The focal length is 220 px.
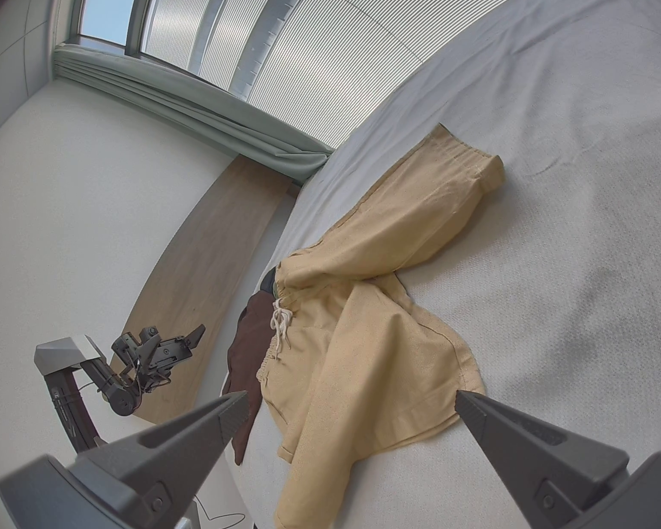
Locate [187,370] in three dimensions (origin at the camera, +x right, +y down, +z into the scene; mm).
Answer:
(-597, 422, 772)

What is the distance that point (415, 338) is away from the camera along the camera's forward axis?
0.152 metres

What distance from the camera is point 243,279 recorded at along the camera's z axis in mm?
1060

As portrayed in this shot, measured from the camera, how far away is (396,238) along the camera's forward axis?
0.206 metres

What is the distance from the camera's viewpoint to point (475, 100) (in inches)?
10.16

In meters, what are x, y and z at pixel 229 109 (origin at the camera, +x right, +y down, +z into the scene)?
(-0.564, -0.854, 1.043)

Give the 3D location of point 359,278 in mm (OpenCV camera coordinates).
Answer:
(36, 17, 271)

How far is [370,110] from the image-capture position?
105.5 centimetres

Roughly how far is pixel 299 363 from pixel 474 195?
33.4 centimetres

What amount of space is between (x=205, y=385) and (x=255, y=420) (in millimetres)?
578

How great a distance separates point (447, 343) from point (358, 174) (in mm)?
499

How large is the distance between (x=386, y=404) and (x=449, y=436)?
54mm

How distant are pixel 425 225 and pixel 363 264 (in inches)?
3.35

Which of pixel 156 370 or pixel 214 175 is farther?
pixel 214 175

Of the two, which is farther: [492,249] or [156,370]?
[156,370]

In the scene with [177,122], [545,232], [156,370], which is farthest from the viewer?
[177,122]

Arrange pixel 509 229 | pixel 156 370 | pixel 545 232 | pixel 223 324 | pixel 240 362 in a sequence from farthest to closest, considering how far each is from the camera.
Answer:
pixel 223 324, pixel 240 362, pixel 156 370, pixel 509 229, pixel 545 232

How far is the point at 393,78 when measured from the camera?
0.894 meters

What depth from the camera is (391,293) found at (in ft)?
0.737

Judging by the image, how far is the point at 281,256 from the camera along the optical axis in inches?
33.50

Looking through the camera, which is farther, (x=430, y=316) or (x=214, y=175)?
(x=214, y=175)

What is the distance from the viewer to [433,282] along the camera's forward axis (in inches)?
7.48

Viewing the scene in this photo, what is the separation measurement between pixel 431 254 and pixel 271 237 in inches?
44.40
